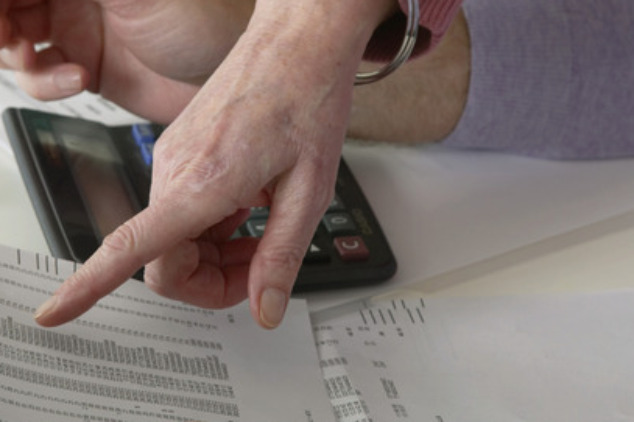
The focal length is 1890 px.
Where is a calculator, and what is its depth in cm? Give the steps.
Location: (119, 189)
Edge pixels: (16, 158), (393, 257)
Span in the image = sqrt((393 - 16)**2 + (257 - 158)**2) = 390 px
Physical span ~ 15.8 cm
Distance from the camera = focal length * physical span / span in the image = 1890 * 15.8 / 390 = 76.6 cm
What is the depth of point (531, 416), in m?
0.690
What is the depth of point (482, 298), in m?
0.746
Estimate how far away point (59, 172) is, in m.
0.771
